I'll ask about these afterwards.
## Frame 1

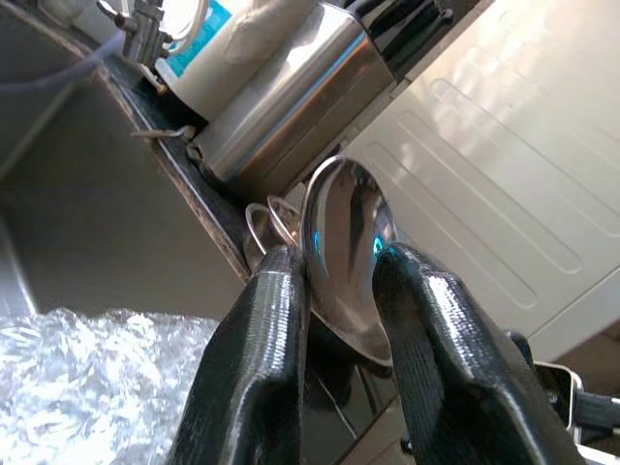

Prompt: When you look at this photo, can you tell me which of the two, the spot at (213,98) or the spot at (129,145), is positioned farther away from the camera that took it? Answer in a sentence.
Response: The spot at (213,98) is deeper.

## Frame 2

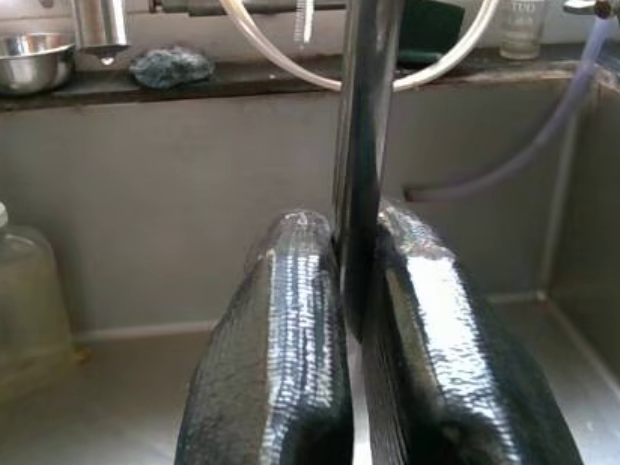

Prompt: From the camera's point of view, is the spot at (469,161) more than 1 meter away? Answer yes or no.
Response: No

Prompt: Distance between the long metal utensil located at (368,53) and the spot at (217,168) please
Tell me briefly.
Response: approx 0.426 meters

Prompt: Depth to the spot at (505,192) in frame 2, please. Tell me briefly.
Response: Looks like 0.534 meters.

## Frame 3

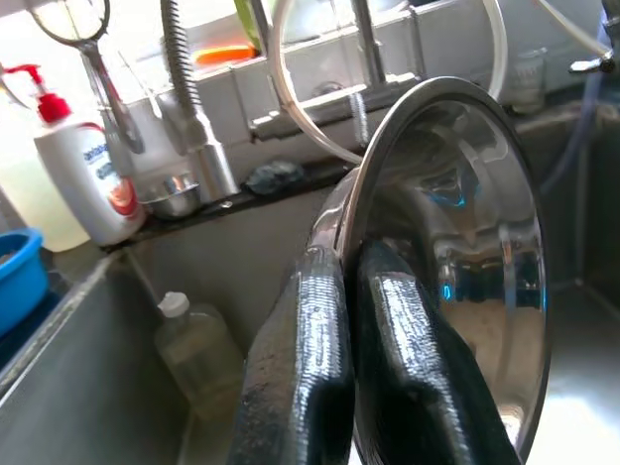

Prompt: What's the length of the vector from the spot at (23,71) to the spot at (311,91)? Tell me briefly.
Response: approx 0.293 meters

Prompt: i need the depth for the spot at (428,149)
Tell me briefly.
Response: Estimated at 0.158 meters.

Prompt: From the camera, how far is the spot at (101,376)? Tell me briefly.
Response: Looks like 0.363 meters.

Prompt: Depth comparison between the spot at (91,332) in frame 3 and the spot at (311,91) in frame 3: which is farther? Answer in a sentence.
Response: The spot at (311,91) in frame 3 is further.

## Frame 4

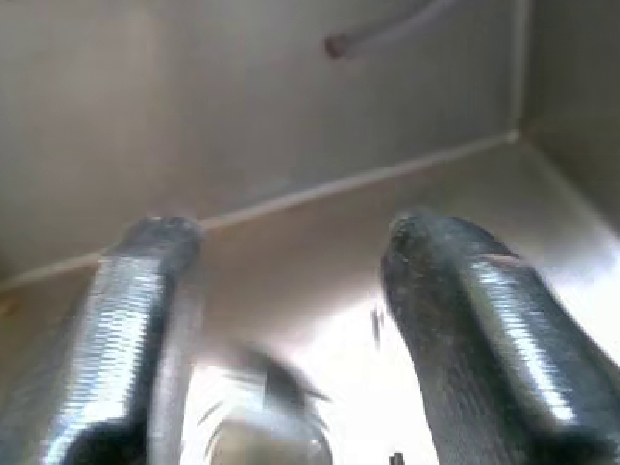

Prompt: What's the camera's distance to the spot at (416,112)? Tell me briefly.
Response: Roughly 0.478 meters.

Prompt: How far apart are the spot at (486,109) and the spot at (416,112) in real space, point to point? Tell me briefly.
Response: 0.058 meters or so.

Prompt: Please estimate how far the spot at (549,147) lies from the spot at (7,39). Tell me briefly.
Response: About 0.385 meters apart.

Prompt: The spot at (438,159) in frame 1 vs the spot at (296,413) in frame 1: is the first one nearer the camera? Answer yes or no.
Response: No

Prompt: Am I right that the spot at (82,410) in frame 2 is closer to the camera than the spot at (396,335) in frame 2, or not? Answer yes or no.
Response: No

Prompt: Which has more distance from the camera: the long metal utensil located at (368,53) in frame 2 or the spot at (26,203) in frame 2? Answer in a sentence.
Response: The spot at (26,203) in frame 2 is farther.

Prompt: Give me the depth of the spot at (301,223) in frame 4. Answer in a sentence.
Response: I'd estimate 0.488 meters.

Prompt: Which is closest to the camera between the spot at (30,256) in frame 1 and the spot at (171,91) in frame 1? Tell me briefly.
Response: Should be the spot at (30,256) in frame 1.

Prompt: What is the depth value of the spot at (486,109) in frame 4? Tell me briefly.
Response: Roughly 0.491 meters.

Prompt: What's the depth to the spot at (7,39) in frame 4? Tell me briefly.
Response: Roughly 0.363 meters from the viewpoint.

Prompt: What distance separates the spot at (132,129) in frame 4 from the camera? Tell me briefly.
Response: About 0.427 meters from the camera.

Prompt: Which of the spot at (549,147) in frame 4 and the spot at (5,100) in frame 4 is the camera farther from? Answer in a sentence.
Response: The spot at (549,147) in frame 4 is farther.

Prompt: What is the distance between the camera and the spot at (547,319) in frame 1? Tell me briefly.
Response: About 0.627 meters from the camera.

